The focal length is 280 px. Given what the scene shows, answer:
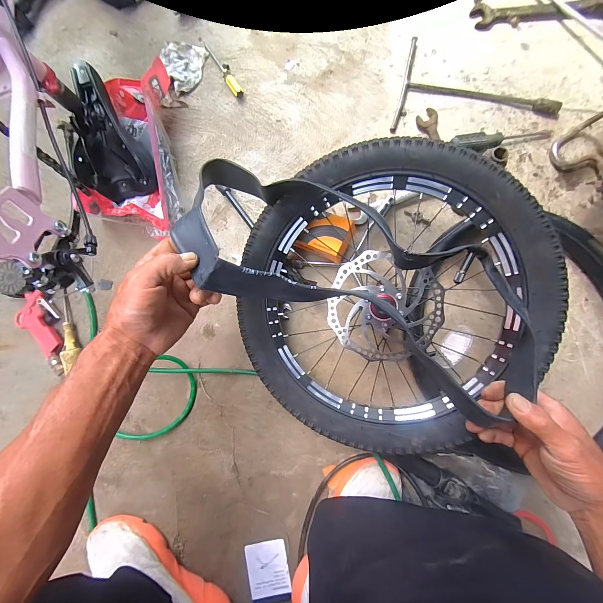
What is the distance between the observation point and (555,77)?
538 millimetres

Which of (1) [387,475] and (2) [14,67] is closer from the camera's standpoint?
(2) [14,67]

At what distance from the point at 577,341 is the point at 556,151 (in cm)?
35.1

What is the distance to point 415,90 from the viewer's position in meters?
0.539

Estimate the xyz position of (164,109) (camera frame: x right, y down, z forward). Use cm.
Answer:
(-28.3, -39.8, 58.2)

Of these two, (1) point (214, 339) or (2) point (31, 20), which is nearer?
(1) point (214, 339)

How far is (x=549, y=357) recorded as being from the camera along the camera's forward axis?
1.176 ft

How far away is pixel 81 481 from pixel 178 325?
0.521 ft

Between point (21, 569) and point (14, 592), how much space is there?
0.049 ft

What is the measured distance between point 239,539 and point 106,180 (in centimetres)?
71.5

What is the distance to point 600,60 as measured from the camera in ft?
1.772

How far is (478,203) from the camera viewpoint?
0.372 meters

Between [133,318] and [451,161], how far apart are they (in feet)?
1.361

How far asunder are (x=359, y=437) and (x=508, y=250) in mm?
334

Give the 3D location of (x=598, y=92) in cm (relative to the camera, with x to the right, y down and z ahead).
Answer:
(56.8, -39.9, 53.7)

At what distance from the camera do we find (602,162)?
0.511 m

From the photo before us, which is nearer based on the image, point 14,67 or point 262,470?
point 14,67

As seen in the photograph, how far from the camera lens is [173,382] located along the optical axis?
1.725ft

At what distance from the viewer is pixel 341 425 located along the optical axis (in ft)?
1.414

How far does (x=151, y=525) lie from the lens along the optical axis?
49.2cm

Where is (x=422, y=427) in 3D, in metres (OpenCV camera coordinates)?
(0.177, 0.183, 0.410)

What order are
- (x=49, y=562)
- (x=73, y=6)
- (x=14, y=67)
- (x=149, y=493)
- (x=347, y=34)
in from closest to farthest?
(x=49, y=562), (x=14, y=67), (x=149, y=493), (x=347, y=34), (x=73, y=6)

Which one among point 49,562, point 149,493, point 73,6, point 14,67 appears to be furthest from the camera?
point 73,6
